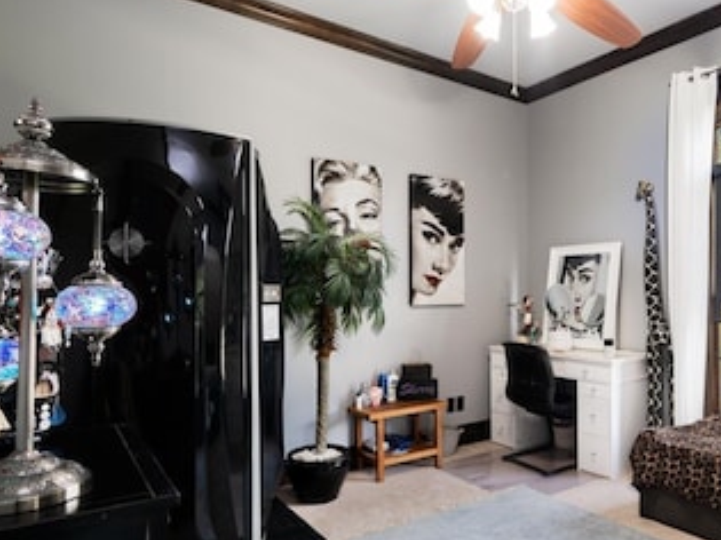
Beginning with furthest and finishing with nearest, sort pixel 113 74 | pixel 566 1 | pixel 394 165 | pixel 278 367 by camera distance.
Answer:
pixel 394 165 → pixel 113 74 → pixel 278 367 → pixel 566 1

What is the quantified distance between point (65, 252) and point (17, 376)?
4.20 ft

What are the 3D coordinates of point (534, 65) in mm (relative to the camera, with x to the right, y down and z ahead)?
(1390, -1602, 4217)

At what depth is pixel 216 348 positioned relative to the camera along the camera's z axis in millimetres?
2519

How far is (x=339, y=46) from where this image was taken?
4007 mm

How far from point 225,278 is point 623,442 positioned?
265cm

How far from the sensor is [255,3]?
366 cm

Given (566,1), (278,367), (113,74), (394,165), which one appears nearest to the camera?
(566,1)

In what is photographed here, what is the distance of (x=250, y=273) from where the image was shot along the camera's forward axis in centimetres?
262

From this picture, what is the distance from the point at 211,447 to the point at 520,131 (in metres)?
3.60

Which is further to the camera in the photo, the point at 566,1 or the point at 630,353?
the point at 630,353

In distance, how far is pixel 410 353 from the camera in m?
4.20

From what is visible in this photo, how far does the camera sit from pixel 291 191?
3855 mm

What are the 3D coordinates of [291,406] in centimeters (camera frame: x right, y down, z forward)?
(-38, 88, 376)

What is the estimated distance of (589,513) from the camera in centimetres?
278

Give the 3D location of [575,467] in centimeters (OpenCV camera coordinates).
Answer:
(149, 137, 358)

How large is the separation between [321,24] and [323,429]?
8.49 ft

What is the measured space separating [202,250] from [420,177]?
2.18 m

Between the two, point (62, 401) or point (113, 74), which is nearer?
point (62, 401)

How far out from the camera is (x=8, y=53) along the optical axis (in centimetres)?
327

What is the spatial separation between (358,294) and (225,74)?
1540 millimetres

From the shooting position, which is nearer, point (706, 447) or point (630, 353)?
point (706, 447)

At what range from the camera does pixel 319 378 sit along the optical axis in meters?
3.51
